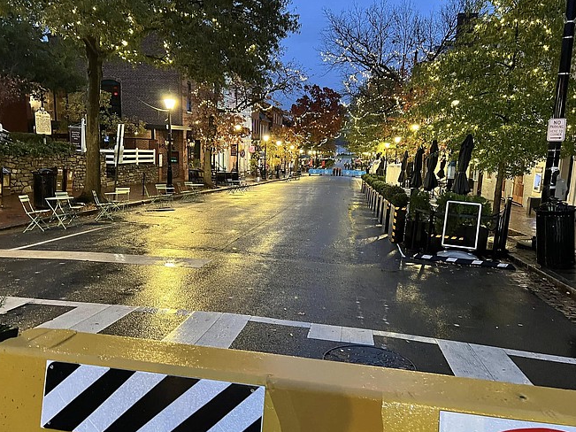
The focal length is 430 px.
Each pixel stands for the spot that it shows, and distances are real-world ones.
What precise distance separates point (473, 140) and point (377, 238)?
3580 mm

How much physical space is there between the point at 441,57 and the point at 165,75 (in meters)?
25.7

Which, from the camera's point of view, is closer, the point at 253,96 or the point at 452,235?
the point at 452,235

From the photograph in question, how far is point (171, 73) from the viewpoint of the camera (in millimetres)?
33121

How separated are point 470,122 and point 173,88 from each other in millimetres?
27034

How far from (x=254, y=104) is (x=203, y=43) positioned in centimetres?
1833

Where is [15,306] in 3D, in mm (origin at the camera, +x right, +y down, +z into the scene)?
(-3500, 1165, 5502)

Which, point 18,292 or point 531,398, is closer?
point 531,398

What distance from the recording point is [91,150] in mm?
16420

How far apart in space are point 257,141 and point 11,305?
48387 mm

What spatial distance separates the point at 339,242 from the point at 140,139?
24582 mm

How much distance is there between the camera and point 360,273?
7.95 meters

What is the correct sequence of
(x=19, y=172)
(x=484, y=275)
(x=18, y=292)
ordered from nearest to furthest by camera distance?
1. (x=18, y=292)
2. (x=484, y=275)
3. (x=19, y=172)

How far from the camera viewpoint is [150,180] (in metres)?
28.9

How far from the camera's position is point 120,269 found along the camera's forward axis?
758 centimetres

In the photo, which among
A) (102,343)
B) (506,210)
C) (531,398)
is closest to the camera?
(531,398)

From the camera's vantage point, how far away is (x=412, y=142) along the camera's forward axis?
79.7ft

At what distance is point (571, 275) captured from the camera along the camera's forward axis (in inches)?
307

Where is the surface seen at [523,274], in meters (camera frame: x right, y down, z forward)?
(4.54, 1.14, 8.30)

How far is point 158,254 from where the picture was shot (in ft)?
29.0

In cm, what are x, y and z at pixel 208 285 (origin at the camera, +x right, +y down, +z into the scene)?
(-126, 110, 680)

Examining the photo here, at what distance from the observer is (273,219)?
1495 centimetres

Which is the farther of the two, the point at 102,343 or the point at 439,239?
the point at 439,239
